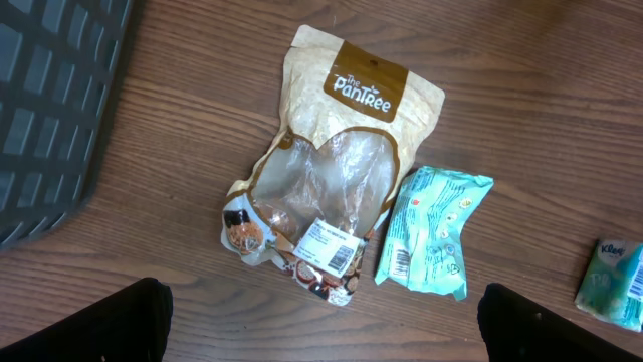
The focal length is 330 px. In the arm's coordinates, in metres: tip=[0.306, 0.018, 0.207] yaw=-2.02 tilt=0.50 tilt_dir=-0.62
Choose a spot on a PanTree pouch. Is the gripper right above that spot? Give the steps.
PanTree pouch: at (304, 210)
Where the gripper would land: (300, 229)
Gap right in the picture ~ 0.003 m
Gap up in the picture ~ 0.017 m
Picture right, in the arm's axes = (cos(yaw), sin(yaw)) = (cos(-2.02), sin(-2.02)) = (-0.434, -0.901)
Picture up, in the arm's axes = (-sin(yaw), cos(yaw)) = (0.901, -0.434)
Move = gap right * picture right + gap up * picture up = 0.003 * (-0.434, -0.901) + 0.017 * (0.901, -0.434) = (0.014, -0.010) m
Target = tip + move = (0.306, 0.018) + (0.014, -0.010) = (0.320, 0.008) m
Distance to move = sqrt(0.014**2 + (-0.010)**2) = 0.017 m
Lined up (within 0.02 m)? 0.017 < 0.02, so yes
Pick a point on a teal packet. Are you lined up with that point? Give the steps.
Teal packet: at (443, 194)
Where the gripper would land: (300, 229)
Gap right in the picture ~ 0.124 m
Gap up in the picture ~ 0.032 m
Picture right, in the arm's axes = (cos(yaw), sin(yaw)) = (cos(-2.02), sin(-2.02)) = (-0.434, -0.901)
Picture up, in the arm's axes = (-sin(yaw), cos(yaw)) = (0.901, -0.434)
Move = gap right * picture right + gap up * picture up = 0.124 * (-0.434, -0.901) + 0.032 * (0.901, -0.434) = (-0.025, -0.126) m
Target = tip + move = (0.306, 0.018) + (-0.025, -0.126) = (0.281, -0.108) m
Distance to move = sqrt((-0.025)**2 + (-0.126)**2) = 0.128 m
Lined up (within 0.02 m)? 0.128 >= 0.02, so no
